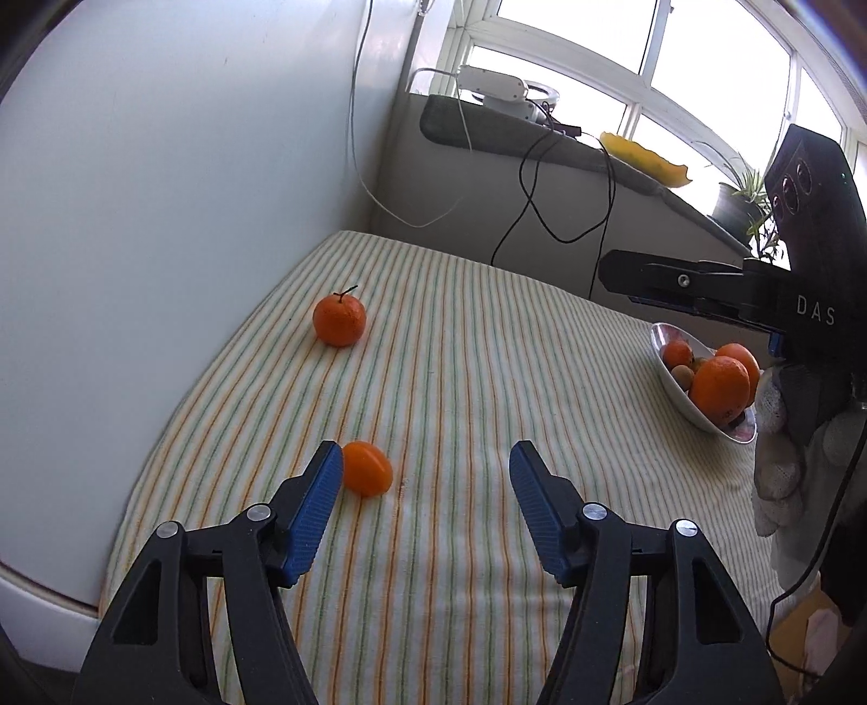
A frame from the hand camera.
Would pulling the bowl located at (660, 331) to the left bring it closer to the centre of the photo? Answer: Yes.
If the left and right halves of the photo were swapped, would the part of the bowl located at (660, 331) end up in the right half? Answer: No.
